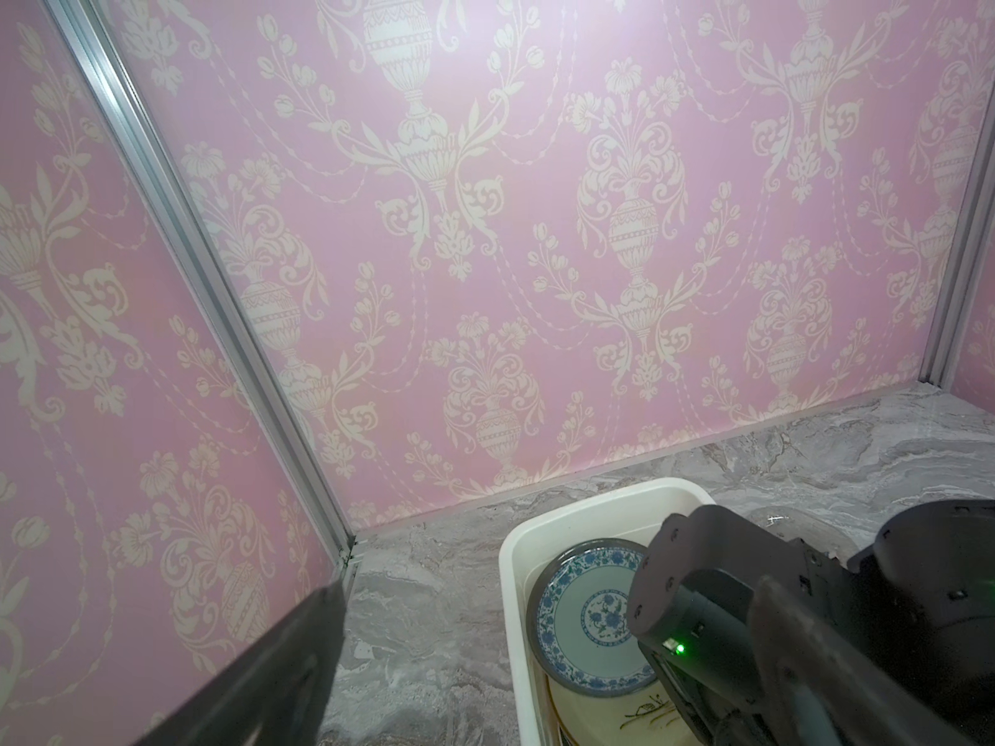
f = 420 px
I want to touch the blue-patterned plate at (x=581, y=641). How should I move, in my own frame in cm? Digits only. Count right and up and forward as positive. (+3.4, -27.5, +16.4)
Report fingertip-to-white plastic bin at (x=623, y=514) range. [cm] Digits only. 40.4
